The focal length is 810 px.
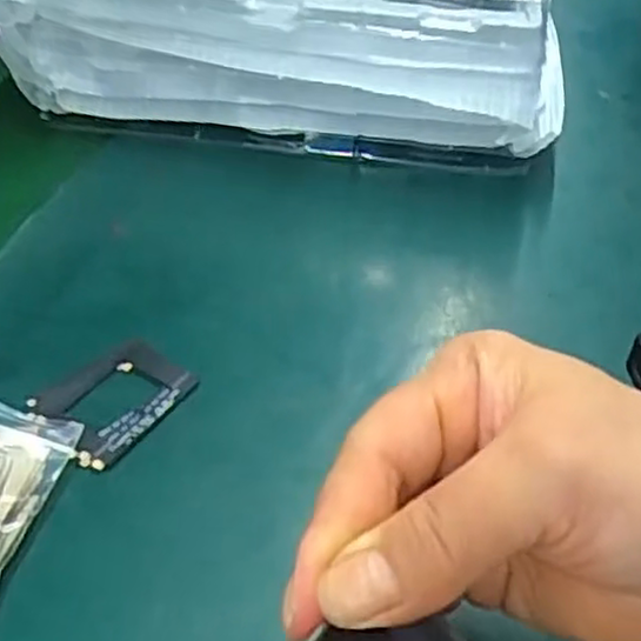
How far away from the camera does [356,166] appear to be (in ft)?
1.563

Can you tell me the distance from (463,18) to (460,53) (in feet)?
0.064

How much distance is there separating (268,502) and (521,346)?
126 mm

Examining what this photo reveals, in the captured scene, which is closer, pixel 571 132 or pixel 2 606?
pixel 2 606

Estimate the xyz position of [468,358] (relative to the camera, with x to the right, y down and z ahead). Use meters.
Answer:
(0.040, 0.010, 0.218)

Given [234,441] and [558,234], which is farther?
[558,234]

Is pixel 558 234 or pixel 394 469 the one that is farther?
pixel 558 234

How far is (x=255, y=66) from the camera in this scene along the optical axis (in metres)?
0.440

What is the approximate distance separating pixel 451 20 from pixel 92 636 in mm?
328

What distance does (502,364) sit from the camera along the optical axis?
0.210 metres

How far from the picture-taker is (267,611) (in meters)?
0.282

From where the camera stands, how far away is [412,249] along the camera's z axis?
0.433m

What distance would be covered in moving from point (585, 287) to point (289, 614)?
0.257 metres

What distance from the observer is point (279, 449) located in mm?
320

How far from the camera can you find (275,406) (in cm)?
33.8

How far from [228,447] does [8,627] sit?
0.091 metres

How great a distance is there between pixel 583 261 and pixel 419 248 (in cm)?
8.7

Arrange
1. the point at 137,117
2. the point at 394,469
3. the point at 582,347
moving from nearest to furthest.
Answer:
the point at 394,469, the point at 582,347, the point at 137,117

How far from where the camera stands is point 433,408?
0.682 feet

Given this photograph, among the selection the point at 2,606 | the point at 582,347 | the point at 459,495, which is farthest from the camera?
the point at 582,347

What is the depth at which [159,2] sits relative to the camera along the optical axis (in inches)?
17.21

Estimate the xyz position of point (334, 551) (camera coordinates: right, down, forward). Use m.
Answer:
(0.004, 0.052, 0.192)

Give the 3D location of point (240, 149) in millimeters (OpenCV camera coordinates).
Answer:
(-47, -101, 478)
